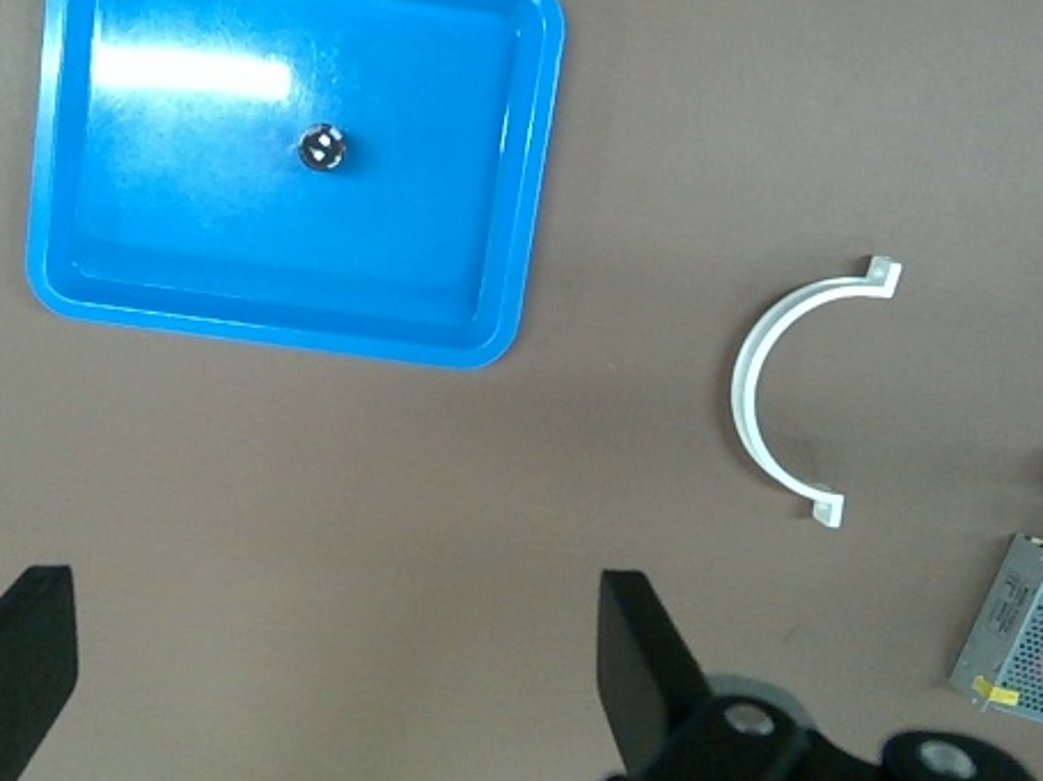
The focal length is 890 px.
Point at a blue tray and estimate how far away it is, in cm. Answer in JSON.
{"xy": [111, 253], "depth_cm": 61.5}
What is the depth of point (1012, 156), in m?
0.628
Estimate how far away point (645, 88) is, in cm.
61.2
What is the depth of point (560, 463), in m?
0.651
